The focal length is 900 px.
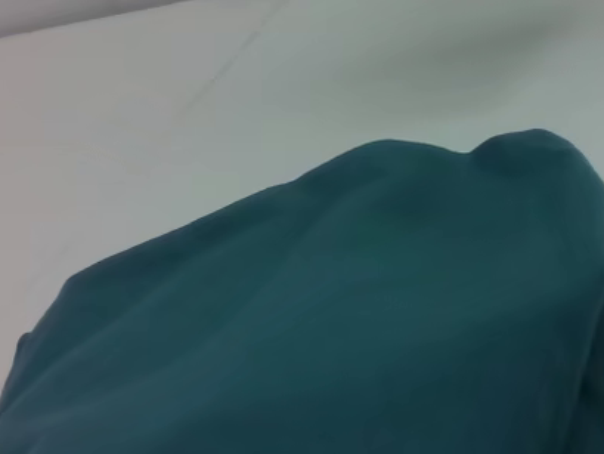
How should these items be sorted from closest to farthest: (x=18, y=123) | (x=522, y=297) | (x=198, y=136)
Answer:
1. (x=522, y=297)
2. (x=198, y=136)
3. (x=18, y=123)

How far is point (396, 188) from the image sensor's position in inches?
11.54

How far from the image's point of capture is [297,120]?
518 millimetres

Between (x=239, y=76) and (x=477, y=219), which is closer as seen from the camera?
(x=477, y=219)

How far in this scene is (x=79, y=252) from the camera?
47.2 centimetres

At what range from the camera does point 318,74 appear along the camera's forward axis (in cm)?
56.2

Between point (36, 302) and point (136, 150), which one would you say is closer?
point (36, 302)

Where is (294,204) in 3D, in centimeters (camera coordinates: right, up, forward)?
(-0.3, 0.8, 31.2)

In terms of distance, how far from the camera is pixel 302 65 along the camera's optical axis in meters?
0.59

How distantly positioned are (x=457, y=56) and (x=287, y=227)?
0.826ft

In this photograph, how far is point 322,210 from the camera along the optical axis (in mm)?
302

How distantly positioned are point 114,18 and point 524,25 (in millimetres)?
433

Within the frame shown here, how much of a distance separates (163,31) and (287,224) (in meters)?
0.48

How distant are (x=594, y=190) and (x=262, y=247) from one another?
0.11m

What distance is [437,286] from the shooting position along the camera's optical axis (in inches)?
9.52

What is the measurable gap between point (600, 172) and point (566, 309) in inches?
6.12

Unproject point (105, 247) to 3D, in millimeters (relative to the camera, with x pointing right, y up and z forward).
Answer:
(-100, -11, 466)

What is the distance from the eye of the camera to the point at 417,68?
0.52m

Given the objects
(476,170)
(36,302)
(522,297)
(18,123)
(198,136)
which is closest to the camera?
(522,297)

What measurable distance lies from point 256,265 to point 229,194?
0.610 feet

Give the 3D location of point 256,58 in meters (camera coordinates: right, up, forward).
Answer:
(-0.031, 0.116, 0.626)

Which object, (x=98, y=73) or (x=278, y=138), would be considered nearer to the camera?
(x=278, y=138)

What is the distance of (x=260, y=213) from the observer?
31.8 centimetres
